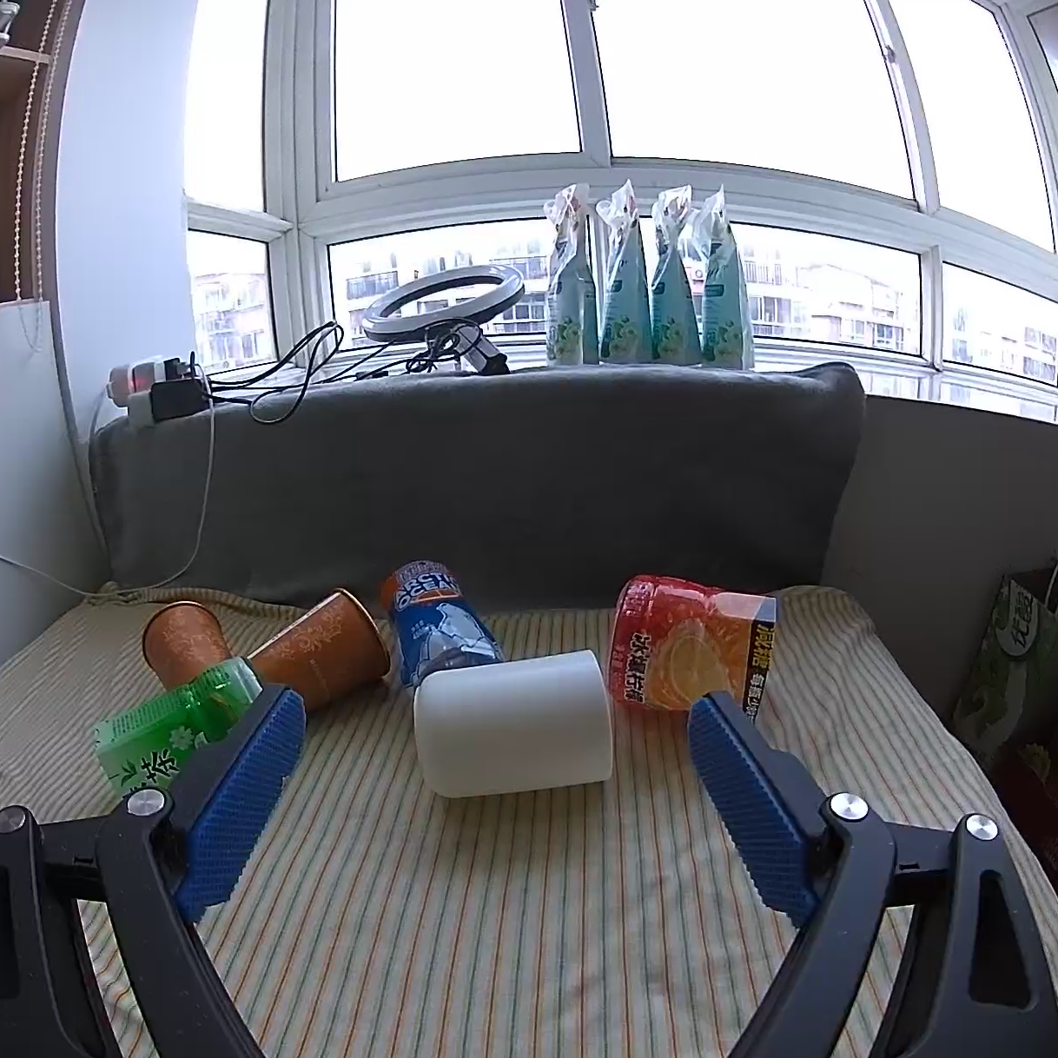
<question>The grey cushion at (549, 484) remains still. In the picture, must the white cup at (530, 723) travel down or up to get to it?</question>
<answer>Up</answer>
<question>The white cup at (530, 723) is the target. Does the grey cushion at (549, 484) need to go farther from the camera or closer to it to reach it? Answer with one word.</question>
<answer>Closer</answer>
